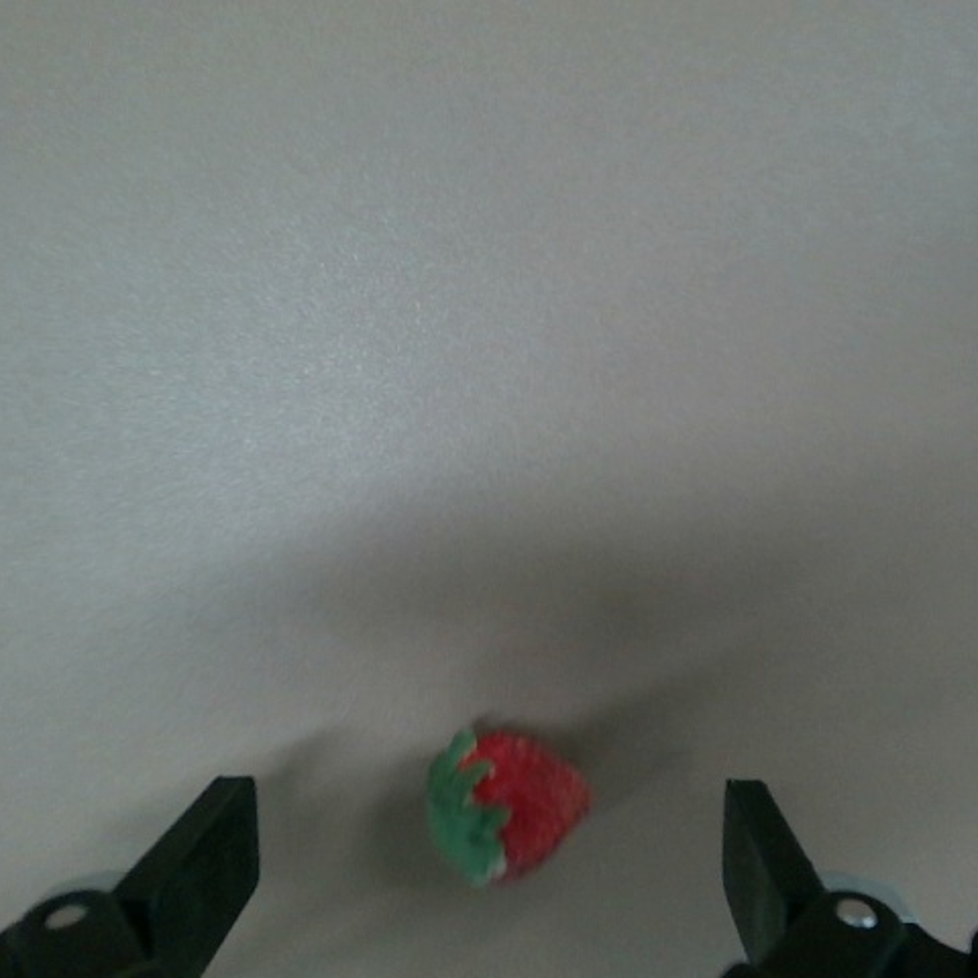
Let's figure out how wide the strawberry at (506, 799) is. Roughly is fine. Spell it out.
Thirty-one millimetres

